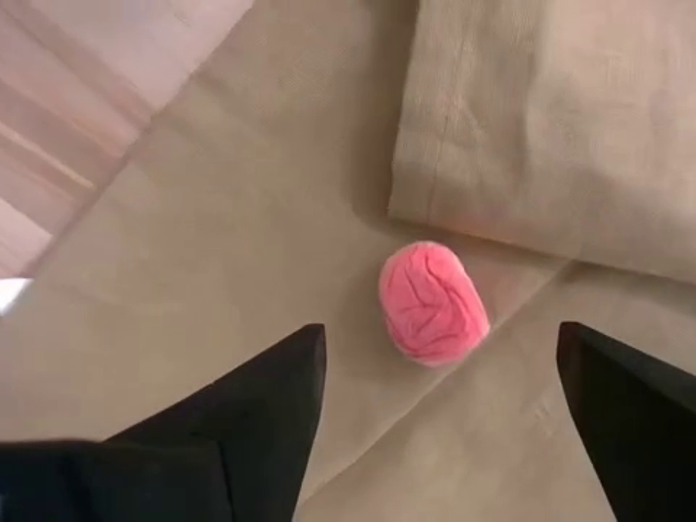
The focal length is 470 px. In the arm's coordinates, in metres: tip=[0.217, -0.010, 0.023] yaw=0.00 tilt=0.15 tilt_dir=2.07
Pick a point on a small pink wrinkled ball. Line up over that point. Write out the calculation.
Small pink wrinkled ball: at (431, 302)
Where the gripper would land: (447, 310)
Offset right in the image ≈ -0.005 m
Offset up in the image ≈ 0.002 m
Image right, in the arm's axes = (cos(yaw), sin(yaw)) = (cos(0.00), sin(0.00)) = (1.000, 0.000)
Image up, in the arm's axes = (-sin(yaw), cos(yaw)) = (0.000, 1.000)
Move = offset right × image right + offset up × image up = -0.005 × (1.000, 0.000) + 0.002 × (0.000, 1.000) = (-0.005, 0.002) m
Goal = tip + move = (0.217, -0.010) + (-0.005, 0.002) = (0.212, -0.008) m
Distance to move = √((-0.005)² + 0.002²) = 0.005 m
Lined up to begin with (within 0.02 m)? 0.005 < 0.02, so yes
